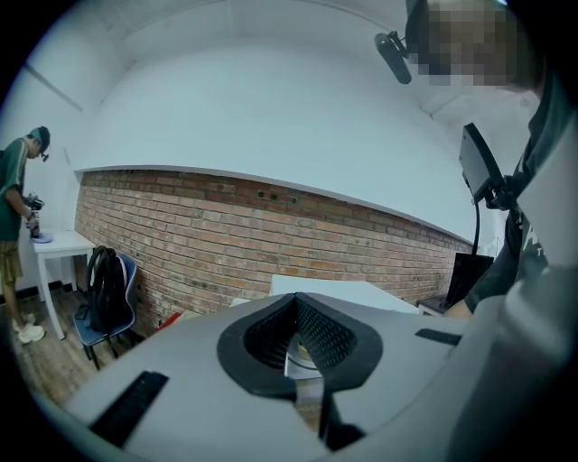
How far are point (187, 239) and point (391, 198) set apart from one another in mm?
1292

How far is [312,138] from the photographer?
682 mm

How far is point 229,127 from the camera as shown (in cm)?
61.4

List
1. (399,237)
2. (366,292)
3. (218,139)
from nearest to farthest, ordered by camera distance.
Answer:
(366,292)
(218,139)
(399,237)

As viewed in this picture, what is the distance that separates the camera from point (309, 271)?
78.8 centimetres

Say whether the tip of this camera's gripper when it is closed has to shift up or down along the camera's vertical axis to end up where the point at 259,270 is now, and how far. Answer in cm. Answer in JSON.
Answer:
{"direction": "down", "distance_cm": 18.2}

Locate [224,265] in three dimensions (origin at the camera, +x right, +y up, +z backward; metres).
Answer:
(-0.379, -0.211, -0.721)

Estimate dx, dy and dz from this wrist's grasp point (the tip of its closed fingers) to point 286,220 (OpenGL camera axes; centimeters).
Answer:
(-3.0, 10.2, -66.7)

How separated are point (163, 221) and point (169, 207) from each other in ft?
0.320

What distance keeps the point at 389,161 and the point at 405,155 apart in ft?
0.789

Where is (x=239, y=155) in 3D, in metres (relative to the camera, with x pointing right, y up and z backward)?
(-0.260, 0.377, -0.624)

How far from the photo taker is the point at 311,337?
0.083 metres

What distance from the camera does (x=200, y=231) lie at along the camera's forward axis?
70.7 cm

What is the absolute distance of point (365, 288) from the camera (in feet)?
1.677

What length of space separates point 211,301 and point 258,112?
1.164 m

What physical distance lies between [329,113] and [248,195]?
2.422ft

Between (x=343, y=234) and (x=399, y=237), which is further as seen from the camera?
(x=399, y=237)

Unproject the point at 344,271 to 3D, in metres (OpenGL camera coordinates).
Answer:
(0.346, -0.271, -0.821)

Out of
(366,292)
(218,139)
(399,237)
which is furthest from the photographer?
(399,237)

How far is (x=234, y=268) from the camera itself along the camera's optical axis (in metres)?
0.729

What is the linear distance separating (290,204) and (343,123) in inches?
25.35

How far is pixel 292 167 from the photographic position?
663mm

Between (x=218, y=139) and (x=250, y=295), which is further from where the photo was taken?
(x=250, y=295)

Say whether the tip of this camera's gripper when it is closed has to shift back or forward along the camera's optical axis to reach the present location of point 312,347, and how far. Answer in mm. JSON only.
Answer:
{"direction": "back", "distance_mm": 30}

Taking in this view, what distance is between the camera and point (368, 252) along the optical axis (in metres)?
0.851

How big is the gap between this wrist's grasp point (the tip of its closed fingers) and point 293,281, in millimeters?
418

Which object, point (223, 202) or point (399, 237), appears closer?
point (223, 202)
